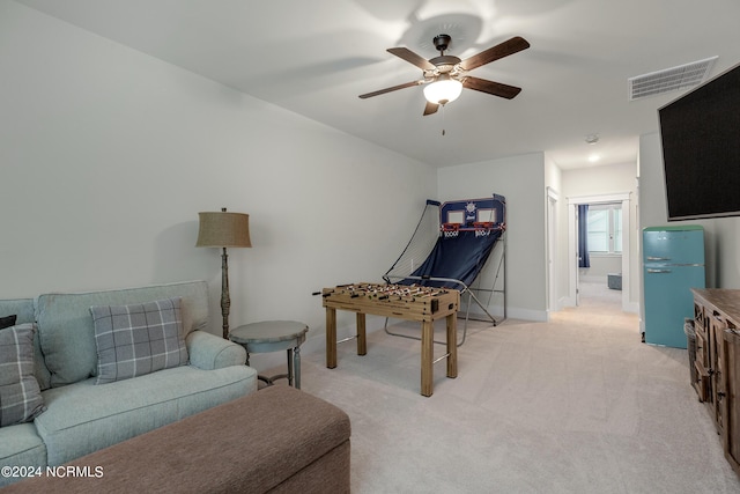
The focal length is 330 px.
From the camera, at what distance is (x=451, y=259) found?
15.6 ft

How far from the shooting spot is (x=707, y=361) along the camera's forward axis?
84.5 inches

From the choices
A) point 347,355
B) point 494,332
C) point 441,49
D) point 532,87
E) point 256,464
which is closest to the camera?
point 256,464

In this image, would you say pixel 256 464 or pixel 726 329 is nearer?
pixel 256 464

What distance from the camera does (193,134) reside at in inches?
106

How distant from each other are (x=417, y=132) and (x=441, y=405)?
3.04 m

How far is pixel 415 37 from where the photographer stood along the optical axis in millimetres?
2219

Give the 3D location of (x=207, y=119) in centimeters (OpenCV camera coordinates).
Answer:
(-135, -106, 278)

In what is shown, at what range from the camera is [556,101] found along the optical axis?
10.5 feet

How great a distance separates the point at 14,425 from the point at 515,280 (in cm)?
538

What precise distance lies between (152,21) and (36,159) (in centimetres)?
108

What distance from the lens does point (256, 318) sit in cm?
311

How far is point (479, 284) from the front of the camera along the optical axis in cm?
555

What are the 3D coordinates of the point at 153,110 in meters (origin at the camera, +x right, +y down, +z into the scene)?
(-1.60, -1.01, 2.46)

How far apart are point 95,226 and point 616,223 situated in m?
11.1

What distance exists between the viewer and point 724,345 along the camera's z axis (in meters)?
1.70

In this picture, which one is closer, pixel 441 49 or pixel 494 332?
pixel 441 49

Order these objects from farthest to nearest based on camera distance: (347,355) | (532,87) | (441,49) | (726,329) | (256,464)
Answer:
(347,355) > (532,87) > (441,49) > (726,329) > (256,464)

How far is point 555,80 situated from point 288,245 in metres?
2.82

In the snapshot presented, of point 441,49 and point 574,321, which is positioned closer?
point 441,49

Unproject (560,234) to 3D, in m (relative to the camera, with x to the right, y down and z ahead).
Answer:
(3.40, -0.23, 5.96)

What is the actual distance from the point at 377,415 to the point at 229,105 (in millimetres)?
2792

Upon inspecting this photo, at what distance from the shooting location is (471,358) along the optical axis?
344 cm
